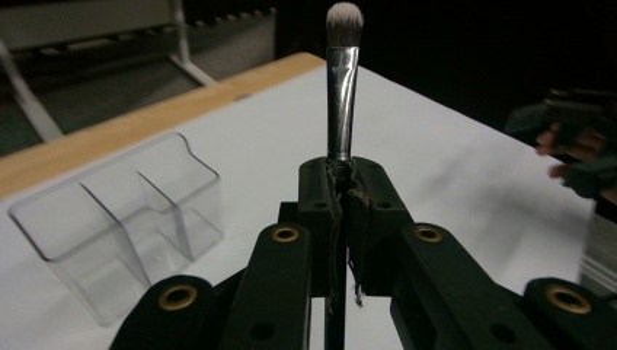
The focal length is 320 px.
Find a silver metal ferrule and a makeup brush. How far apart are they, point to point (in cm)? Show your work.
Silver metal ferrule: at (341, 56), depth: about 9.0 cm
Makeup brush: at (344, 21), depth: about 8.8 cm
Gap in the image plane: about 0.9 cm
Depth gap = 9.0 - 8.8 = 0.2 cm
Total distance = sqrt(gap in the image plane^2 + depth gap^2) = sqrt(0.9^2 + 0.2^2) = 0.9 cm
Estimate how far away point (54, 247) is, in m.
0.229
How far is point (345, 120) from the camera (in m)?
0.094
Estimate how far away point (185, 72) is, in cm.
177.8
